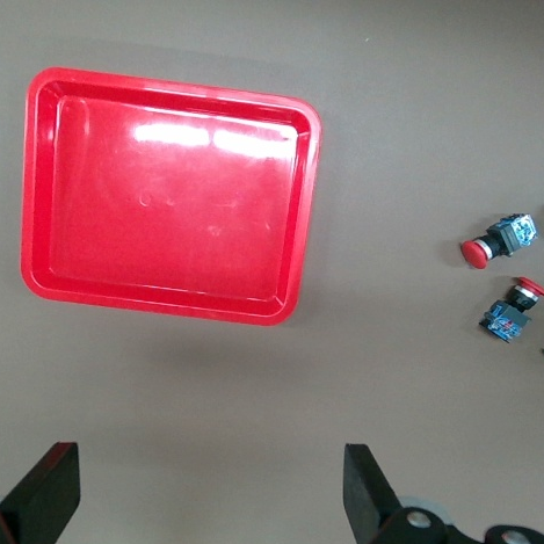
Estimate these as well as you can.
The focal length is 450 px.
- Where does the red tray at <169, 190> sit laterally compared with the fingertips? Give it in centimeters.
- left: 7.7cm
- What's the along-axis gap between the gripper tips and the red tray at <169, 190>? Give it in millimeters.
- ~392mm
